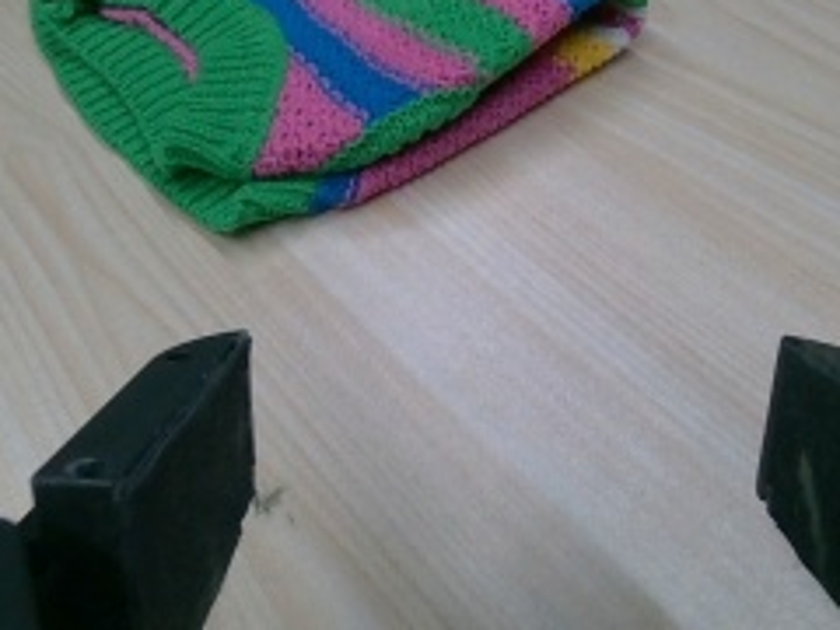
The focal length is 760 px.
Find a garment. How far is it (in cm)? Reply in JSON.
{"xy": [292, 47], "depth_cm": 20.0}
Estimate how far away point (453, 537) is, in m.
0.137
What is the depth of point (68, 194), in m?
0.198
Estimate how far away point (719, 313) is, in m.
0.161
